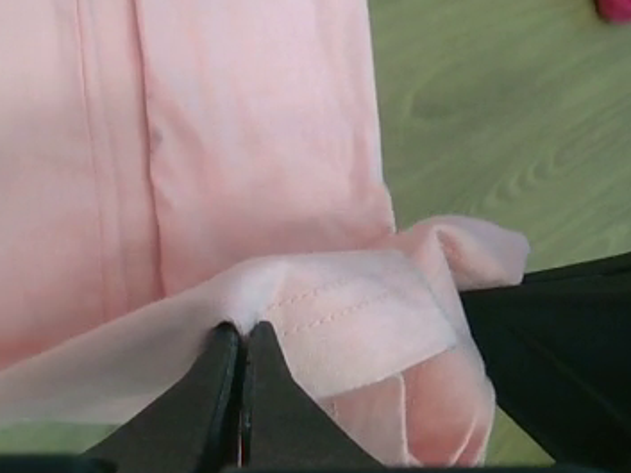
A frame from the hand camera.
Q1. Please report the distance between the lens and the spot at pixel (x=592, y=423). No need to be exact.
A1. 8 in

Q2. State how much farther from the camera the spot at pixel (x=217, y=106) is than the spot at pixel (x=292, y=332). No need to be exact.
A2. 5 in

Q3. Find the t-shirt. Give the pixel, then the depth in inches. If it isn't there, say "not visible".
A3. (x=93, y=79), 10 in

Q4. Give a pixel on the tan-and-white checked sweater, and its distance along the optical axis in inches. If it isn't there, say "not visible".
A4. not visible

